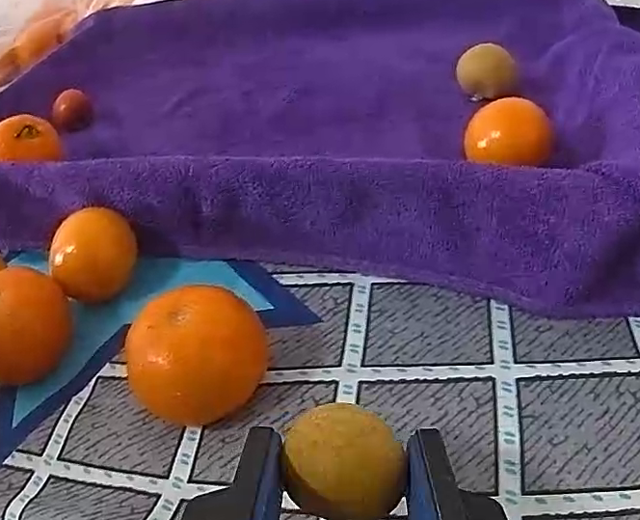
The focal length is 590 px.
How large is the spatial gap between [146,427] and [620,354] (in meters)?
0.136

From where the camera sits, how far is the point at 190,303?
0.515 ft

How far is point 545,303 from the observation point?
0.542 feet

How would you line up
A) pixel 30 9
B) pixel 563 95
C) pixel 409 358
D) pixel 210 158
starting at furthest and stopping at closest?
pixel 30 9
pixel 563 95
pixel 210 158
pixel 409 358

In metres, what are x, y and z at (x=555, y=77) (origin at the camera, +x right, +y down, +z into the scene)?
(0.111, -0.088, 0.258)

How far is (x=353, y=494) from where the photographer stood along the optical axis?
0.330 ft

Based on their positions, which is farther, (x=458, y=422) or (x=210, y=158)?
(x=210, y=158)

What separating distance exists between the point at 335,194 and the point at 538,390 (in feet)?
0.272

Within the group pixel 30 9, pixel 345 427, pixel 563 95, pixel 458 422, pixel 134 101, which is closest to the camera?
pixel 345 427

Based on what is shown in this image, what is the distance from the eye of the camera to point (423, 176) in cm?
17.0

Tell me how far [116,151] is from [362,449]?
0.745ft

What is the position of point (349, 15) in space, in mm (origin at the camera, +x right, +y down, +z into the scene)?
(17, -148, 339)

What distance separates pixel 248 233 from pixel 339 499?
0.115 metres

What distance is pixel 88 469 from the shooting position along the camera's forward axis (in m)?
0.152

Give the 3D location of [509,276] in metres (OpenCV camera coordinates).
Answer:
(0.056, 0.004, 0.169)

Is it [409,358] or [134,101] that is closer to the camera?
[409,358]

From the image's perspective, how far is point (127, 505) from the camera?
141mm

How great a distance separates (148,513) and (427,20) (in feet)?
0.969

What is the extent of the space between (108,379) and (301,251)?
0.075m

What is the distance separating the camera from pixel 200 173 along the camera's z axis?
19.4cm

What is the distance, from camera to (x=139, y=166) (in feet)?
0.662

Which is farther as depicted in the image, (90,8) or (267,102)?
(90,8)

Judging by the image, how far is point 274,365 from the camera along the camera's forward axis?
0.173 metres
